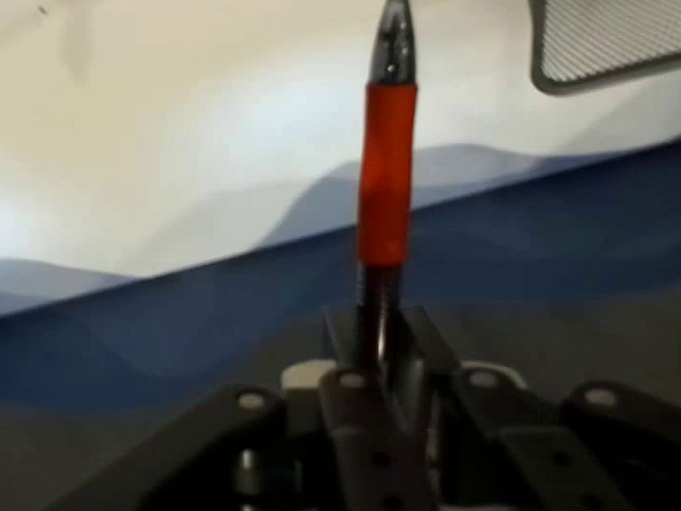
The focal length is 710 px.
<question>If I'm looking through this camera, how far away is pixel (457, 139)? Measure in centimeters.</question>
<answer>53.9 cm</answer>
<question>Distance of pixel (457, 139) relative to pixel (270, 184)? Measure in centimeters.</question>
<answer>14.1 cm</answer>
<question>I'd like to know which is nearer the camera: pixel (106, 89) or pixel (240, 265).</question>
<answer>pixel (106, 89)</answer>
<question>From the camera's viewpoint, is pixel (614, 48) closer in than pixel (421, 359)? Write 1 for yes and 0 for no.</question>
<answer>0</answer>
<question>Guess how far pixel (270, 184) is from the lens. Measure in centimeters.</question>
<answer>54.0 cm</answer>
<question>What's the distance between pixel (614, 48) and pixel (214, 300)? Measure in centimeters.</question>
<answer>38.0 cm</answer>
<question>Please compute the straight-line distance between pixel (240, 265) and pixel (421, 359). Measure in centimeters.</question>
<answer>47.3 cm</answer>
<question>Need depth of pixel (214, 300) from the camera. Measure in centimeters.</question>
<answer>59.5 cm</answer>
